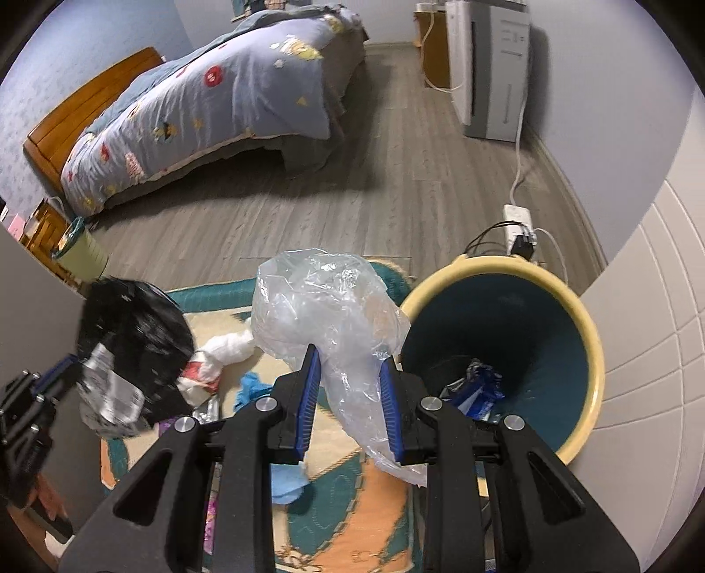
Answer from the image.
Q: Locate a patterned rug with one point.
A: column 361, row 519
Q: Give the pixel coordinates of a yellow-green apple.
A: I don't see the yellow-green apple anywhere in the frame.
